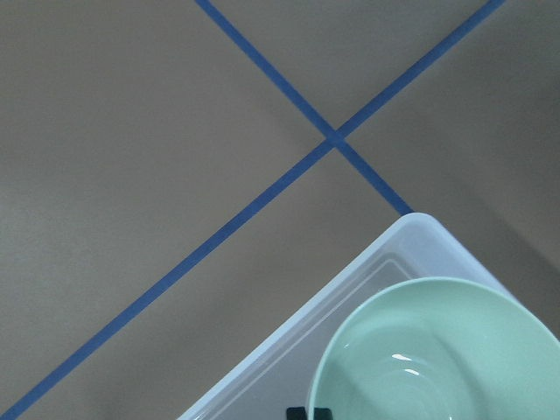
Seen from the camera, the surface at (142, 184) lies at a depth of 0.351 m.
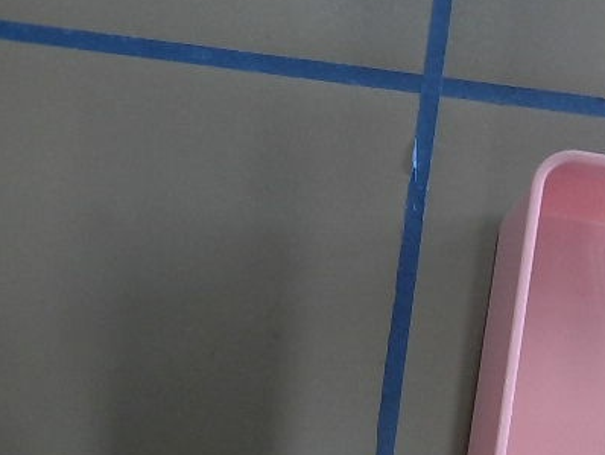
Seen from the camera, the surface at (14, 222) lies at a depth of 0.375 m.
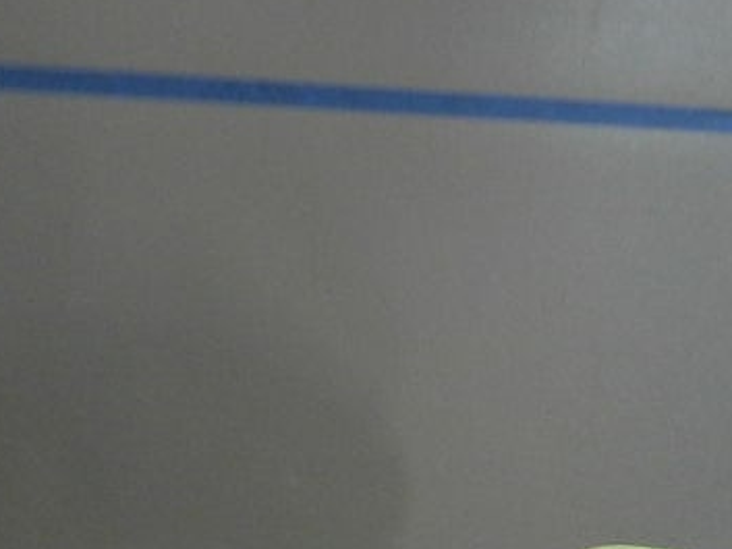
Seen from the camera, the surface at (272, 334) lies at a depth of 0.334 m.
